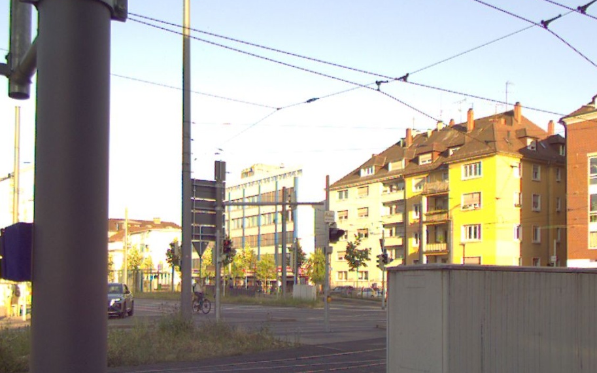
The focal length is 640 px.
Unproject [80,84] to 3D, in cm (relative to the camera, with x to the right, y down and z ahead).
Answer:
(-74, -33, 215)

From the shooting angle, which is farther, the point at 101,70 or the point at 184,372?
the point at 184,372

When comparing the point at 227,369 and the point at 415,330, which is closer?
the point at 415,330

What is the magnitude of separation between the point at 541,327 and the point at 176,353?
9.76 m

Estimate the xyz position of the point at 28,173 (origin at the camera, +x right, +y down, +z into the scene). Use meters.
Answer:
(-0.89, -0.05, 2.07)

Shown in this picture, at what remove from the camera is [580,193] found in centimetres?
6244

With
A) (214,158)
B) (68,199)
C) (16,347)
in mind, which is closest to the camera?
(68,199)

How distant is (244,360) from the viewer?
11.0m

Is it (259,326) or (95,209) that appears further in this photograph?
(259,326)

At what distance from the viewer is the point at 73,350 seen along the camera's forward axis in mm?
11653

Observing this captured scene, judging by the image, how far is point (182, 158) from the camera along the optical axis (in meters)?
27.6

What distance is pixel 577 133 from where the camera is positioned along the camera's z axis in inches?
2497

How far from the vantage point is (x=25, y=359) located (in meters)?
9.87

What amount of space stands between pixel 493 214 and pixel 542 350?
226ft

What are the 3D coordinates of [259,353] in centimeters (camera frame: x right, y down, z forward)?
(-77, 307, 1207)

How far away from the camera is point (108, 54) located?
85.8 inches

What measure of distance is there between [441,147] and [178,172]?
5849 cm

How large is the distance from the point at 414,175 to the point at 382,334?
80299 mm

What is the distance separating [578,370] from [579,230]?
55457 mm

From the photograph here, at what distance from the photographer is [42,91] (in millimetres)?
2072

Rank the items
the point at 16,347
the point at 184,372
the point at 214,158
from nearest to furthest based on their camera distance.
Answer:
the point at 184,372
the point at 16,347
the point at 214,158

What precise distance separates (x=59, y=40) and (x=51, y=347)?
37.1 ft

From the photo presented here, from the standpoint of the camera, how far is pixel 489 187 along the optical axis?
6974cm
